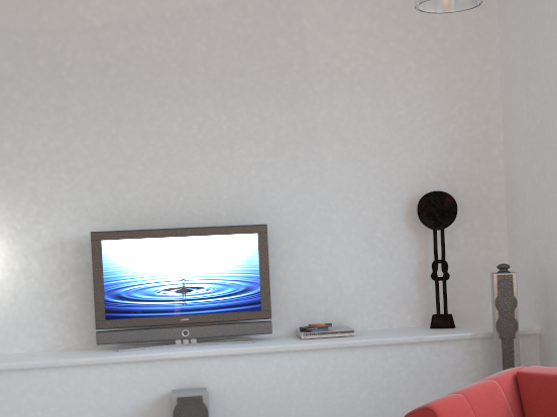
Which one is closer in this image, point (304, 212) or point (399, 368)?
point (399, 368)

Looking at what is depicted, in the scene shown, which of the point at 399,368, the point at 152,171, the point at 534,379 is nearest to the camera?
the point at 534,379

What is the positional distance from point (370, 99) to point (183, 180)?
169cm

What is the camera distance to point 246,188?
7.33 metres

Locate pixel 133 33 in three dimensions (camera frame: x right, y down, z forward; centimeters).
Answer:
(-114, -138, 727)

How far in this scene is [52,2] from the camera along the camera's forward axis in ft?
23.6

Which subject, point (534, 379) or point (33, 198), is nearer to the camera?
point (534, 379)

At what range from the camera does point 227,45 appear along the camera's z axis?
735 cm

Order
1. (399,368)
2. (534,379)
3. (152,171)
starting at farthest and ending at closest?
(152,171), (399,368), (534,379)

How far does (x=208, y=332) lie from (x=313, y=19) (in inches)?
106

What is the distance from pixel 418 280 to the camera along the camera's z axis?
7457 millimetres

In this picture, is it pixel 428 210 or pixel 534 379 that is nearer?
pixel 534 379

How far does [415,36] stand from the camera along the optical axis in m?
7.53

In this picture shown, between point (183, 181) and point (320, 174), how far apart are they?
44.0 inches

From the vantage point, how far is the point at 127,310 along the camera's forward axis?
6.94m

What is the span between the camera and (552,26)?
6.54m

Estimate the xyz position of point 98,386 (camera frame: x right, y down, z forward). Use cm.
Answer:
(-131, 130, 655)

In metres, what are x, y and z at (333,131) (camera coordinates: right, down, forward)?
(0.46, -0.64, 7.42)

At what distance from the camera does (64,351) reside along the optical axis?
7.03 metres

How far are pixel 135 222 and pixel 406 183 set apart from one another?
7.36ft

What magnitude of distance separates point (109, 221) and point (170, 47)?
147cm

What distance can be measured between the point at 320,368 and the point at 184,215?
166 centimetres

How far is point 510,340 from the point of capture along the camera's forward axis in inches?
259
